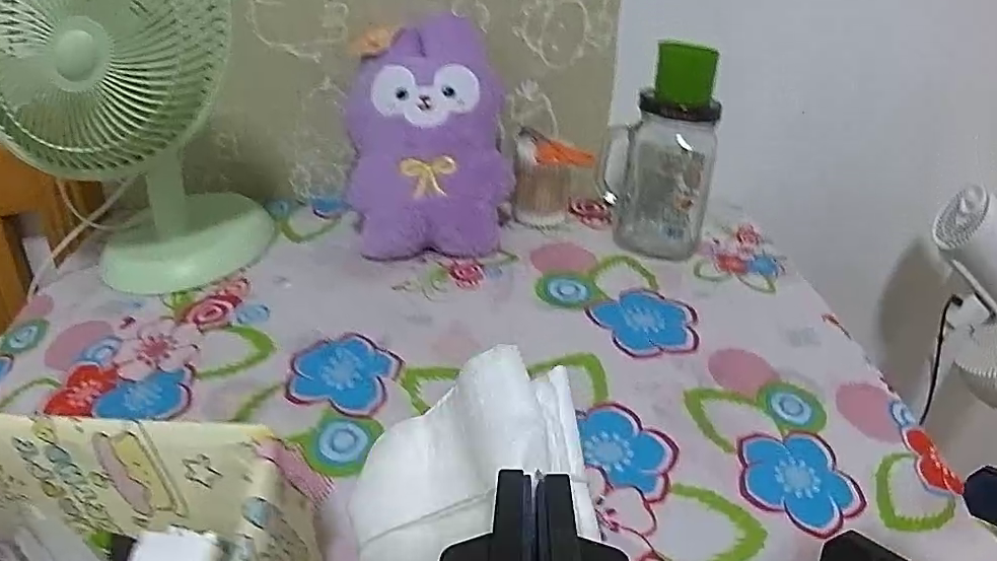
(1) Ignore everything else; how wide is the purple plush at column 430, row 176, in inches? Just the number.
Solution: 4.9
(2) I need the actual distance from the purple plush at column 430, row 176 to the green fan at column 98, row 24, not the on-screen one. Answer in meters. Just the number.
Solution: 0.284
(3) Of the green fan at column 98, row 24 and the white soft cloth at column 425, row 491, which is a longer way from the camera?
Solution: green fan
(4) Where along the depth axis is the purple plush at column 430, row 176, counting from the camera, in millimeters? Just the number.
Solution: 487
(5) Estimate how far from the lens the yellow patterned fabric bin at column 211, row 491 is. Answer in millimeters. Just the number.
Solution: 214
